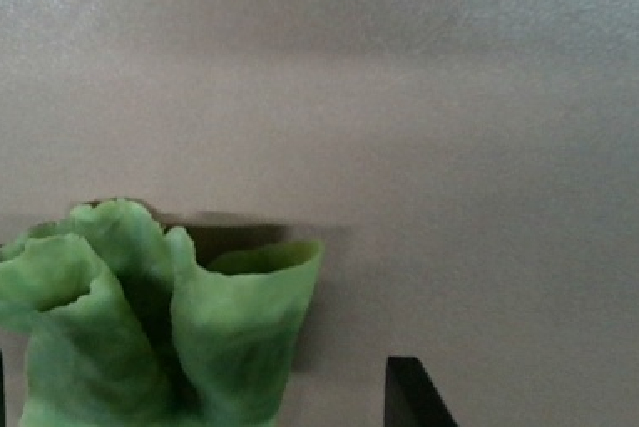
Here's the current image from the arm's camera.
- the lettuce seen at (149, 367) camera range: 15.4 cm.
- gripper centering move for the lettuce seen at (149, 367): Left 1.0 cm and up 0.9 cm.
